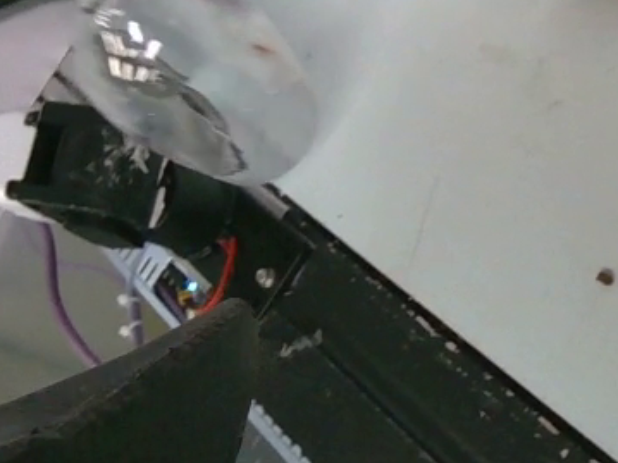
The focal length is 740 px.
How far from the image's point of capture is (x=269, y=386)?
522 millimetres

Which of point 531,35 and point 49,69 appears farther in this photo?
point 49,69

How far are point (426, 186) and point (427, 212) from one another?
0.02m

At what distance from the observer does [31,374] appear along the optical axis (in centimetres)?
69.2

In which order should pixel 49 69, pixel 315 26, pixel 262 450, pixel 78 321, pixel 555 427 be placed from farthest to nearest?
pixel 49 69
pixel 78 321
pixel 315 26
pixel 262 450
pixel 555 427

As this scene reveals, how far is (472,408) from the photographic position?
426mm

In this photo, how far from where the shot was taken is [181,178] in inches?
21.24

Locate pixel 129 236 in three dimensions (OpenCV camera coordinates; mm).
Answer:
(-110, 3, 508)

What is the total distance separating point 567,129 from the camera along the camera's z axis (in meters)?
0.44

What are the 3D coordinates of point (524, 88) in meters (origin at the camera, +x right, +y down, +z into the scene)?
(0.139, -0.093, 0.466)

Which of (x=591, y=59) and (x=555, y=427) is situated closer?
(x=555, y=427)

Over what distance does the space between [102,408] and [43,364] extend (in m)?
0.62

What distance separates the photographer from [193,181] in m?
0.55

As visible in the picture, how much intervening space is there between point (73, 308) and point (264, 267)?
0.693 ft

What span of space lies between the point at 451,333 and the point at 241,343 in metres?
0.33

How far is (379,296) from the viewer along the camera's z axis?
48.9 centimetres

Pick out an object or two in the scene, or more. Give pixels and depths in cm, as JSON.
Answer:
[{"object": "bowl", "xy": [198, 66], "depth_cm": 26.9}]

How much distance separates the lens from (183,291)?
1.980 ft
